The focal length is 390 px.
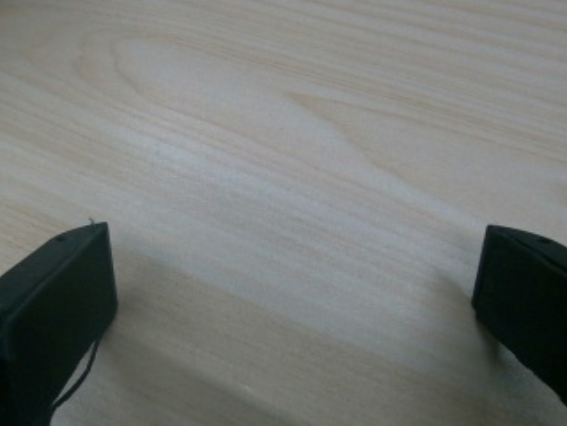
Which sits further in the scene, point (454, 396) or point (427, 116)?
point (427, 116)

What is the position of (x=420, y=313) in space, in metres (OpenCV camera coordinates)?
(0.034, 0.025, 0.099)

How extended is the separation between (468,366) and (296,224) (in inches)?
2.13

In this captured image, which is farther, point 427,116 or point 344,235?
point 427,116

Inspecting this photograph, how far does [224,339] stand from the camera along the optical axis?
93 mm

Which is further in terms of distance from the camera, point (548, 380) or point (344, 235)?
point (344, 235)

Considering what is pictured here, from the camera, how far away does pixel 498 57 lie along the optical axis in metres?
0.14

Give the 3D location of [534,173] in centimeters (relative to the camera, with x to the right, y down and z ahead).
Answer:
(7.5, -1.2, 12.1)

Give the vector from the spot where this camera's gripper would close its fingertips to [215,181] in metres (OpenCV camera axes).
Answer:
(-0.022, -0.016, 0.001)

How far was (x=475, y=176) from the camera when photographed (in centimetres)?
11.9

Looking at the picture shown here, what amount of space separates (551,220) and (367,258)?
0.06 metres

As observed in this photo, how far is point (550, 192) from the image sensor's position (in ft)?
0.39

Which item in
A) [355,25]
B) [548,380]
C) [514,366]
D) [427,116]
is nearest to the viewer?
[548,380]

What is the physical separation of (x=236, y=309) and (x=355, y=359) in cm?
3.1

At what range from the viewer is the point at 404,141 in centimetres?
12.5

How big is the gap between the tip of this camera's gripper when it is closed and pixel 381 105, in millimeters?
56

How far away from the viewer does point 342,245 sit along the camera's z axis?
0.11 metres

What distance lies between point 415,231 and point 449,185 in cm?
2.0

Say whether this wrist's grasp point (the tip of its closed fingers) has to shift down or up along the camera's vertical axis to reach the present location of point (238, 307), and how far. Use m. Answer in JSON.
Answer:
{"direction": "down", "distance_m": 0.018}

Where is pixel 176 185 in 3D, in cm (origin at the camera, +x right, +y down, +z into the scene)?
(-3.2, -0.8, 11.3)

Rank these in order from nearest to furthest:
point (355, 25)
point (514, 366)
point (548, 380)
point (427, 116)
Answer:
point (548, 380) → point (514, 366) → point (427, 116) → point (355, 25)

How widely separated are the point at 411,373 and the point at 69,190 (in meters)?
0.10

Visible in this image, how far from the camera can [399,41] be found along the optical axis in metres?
0.15

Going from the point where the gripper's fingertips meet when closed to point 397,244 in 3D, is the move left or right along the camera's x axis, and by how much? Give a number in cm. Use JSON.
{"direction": "right", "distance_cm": 3.0}

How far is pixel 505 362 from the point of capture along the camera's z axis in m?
0.10

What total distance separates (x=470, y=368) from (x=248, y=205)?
0.226 ft

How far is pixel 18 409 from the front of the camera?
52mm
